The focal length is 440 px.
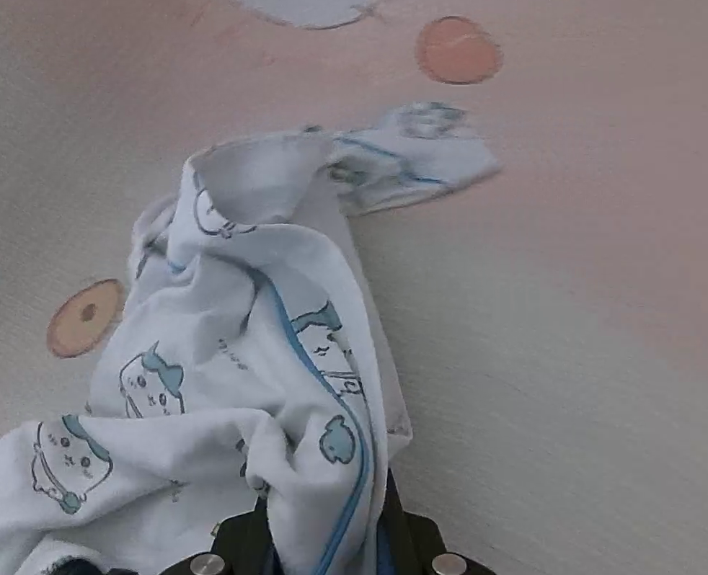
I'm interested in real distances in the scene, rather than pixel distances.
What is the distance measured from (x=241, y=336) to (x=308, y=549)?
0.070 meters

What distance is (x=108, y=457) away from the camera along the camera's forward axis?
0.114 metres

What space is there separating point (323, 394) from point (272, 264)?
0.150 ft

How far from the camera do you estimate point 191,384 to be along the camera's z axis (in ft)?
0.411

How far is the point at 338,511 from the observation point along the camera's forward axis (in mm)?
91

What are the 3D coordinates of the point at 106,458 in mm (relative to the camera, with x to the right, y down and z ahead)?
(-77, 51, 114)

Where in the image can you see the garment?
(223, 381)

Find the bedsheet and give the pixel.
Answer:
(621,295)

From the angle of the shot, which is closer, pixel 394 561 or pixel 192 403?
pixel 394 561

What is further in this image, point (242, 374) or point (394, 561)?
point (242, 374)

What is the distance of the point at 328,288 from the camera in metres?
0.131

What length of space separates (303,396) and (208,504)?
0.154 ft

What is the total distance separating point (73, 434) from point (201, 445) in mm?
47

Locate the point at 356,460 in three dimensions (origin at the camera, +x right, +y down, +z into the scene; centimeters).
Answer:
(0.1, 4.0, 9.8)

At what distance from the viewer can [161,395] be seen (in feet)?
0.413

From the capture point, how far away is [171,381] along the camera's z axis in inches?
4.99

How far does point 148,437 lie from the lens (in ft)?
0.369

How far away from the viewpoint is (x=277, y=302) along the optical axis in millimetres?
134
